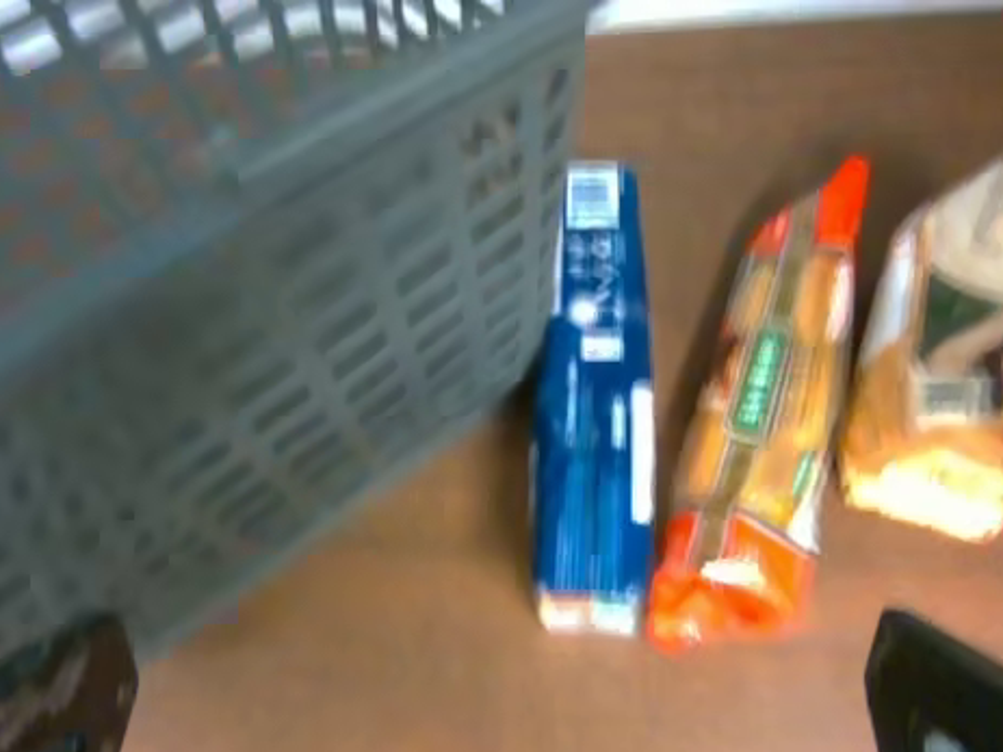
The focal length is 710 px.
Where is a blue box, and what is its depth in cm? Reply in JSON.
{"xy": [596, 391], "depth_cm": 37.2}
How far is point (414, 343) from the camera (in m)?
0.306
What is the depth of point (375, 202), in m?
0.210
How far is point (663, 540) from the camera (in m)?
0.368
